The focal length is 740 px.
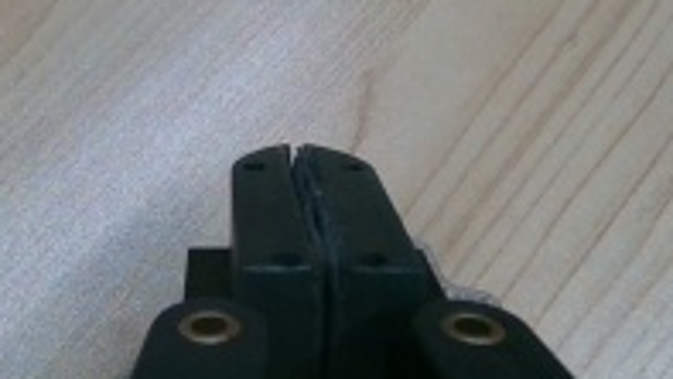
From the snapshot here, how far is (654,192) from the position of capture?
0.147 metres

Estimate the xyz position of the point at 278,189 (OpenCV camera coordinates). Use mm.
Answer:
(-8, 0, 96)

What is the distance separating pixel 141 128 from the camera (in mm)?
131

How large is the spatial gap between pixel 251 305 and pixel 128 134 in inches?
2.40

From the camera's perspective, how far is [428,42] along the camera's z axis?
15.0cm

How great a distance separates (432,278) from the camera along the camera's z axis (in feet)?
0.280

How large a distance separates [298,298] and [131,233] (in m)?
0.052

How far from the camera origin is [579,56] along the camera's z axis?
15.5cm

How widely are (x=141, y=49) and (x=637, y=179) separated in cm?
9.5

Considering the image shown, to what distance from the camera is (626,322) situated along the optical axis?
0.136 m

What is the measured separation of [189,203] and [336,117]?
0.032 m

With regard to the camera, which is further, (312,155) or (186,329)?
(312,155)

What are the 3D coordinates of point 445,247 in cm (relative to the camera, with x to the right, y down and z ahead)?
(1.8, 1.0, 13.4)

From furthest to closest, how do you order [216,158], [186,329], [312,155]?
[216,158] > [312,155] > [186,329]

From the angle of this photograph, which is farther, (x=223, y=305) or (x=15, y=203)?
(x=15, y=203)

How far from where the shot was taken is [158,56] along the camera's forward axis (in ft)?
0.449

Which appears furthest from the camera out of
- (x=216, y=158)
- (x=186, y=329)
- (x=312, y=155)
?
(x=216, y=158)

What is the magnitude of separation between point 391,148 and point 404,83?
1.4cm

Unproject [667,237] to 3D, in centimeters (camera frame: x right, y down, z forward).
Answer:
(5.8, 0.8, 14.4)

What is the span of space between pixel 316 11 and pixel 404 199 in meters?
0.042

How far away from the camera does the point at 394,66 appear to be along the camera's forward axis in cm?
14.6

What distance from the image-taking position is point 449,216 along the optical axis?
136 mm
